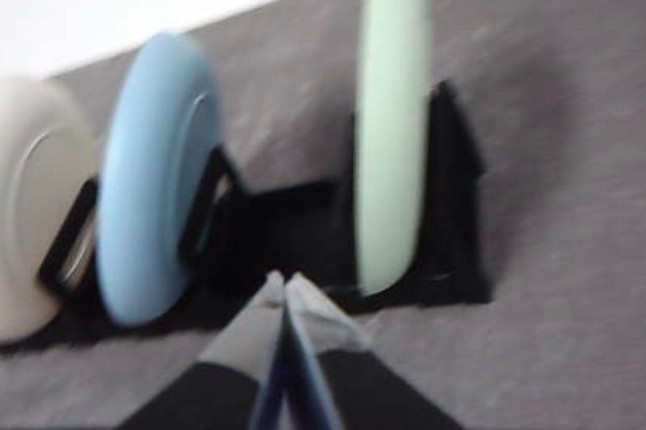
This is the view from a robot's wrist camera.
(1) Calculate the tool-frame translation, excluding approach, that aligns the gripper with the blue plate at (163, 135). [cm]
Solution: Move 6.8 cm to the left and 5.3 cm down.
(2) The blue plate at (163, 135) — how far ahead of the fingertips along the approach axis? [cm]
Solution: Estimated 25.0 cm.
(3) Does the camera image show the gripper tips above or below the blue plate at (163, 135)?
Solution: In the camera image, the gripper tips are below the blue plate at (163, 135).
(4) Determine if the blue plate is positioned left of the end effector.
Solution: Yes.
